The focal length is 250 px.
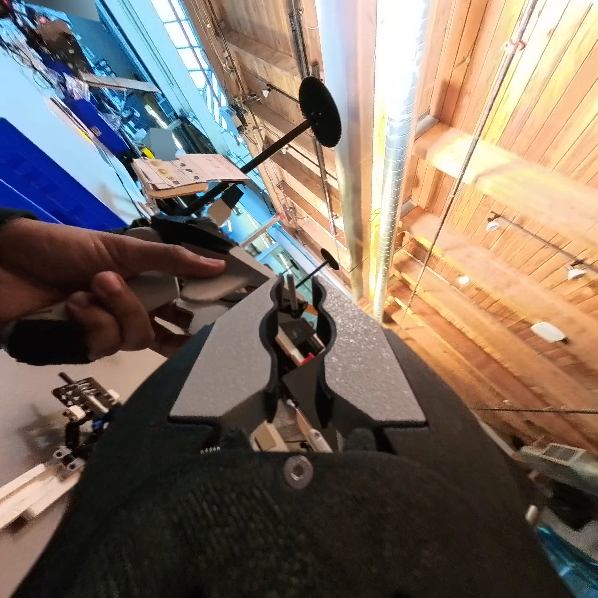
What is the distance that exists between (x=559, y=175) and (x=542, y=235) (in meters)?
0.691

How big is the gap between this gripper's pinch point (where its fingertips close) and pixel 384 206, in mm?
3252

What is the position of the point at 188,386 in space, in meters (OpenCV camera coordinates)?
(-0.031, 0.025, 0.071)

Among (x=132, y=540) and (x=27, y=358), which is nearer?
(x=132, y=540)

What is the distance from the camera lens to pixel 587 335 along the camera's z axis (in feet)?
8.692

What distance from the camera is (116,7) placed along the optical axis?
4009 mm

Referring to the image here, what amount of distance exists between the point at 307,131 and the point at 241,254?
5.664 meters

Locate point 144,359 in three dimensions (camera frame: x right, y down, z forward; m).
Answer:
(-0.270, 0.106, 0.438)

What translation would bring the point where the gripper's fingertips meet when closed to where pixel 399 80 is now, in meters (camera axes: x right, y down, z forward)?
(0.734, -1.582, 1.680)

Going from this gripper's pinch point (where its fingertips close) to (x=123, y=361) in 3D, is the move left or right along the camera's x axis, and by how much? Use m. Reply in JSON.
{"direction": "left", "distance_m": 0.272}

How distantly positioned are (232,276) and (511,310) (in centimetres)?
467.6

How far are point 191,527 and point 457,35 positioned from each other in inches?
127.98

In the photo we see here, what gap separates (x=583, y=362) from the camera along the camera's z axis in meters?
3.196

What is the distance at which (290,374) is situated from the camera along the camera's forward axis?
1.855 feet

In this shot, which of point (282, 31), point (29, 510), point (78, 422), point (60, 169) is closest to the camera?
point (29, 510)

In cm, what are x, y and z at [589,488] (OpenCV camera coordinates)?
(397.1, 258.7, 343.0)

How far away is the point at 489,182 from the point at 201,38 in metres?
5.597

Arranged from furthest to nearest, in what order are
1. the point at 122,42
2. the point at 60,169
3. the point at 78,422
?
the point at 122,42, the point at 60,169, the point at 78,422

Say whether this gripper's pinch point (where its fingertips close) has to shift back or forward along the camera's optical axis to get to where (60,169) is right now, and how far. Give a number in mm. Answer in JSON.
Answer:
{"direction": "forward", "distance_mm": 267}

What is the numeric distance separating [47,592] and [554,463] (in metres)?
5.928

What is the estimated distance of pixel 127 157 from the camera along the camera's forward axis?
167.7 cm

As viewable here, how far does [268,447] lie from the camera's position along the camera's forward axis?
618 millimetres

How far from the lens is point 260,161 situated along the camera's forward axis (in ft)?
5.161

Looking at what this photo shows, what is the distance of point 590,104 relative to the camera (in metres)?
1.717

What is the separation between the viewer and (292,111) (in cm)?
476.5

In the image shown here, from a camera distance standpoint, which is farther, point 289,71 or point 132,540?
point 289,71
